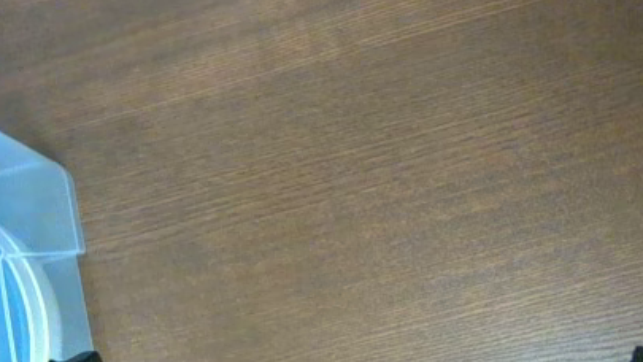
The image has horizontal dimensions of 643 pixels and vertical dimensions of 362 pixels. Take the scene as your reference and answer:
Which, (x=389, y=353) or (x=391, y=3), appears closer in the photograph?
(x=389, y=353)

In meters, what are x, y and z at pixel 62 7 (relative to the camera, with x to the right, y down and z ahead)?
(-0.205, -0.139, 0.426)

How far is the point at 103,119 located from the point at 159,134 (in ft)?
0.150

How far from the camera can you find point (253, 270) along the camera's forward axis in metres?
0.371

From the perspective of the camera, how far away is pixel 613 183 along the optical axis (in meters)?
0.354

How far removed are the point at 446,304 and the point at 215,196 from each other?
18.4 cm

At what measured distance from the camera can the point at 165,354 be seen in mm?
367

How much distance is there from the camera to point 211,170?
1.274 ft

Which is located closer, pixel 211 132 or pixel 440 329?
pixel 440 329

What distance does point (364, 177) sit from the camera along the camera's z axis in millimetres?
375

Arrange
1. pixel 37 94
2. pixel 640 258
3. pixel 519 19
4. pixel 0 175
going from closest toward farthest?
pixel 0 175 < pixel 640 258 < pixel 519 19 < pixel 37 94

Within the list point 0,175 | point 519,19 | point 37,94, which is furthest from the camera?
point 37,94

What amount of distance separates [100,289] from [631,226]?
38.2 centimetres

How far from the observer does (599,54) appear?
372 millimetres

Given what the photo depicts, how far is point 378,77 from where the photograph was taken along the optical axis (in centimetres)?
38.7

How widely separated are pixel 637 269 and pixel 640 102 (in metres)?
0.122

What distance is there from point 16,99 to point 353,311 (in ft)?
1.007

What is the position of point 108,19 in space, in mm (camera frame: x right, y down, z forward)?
(-167, -127, 420)

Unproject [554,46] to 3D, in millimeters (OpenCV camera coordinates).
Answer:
(176, -101, 377)

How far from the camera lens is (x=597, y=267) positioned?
345 mm

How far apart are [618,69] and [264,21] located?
270mm

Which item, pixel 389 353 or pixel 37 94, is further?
pixel 37 94

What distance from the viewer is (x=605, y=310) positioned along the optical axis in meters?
0.339
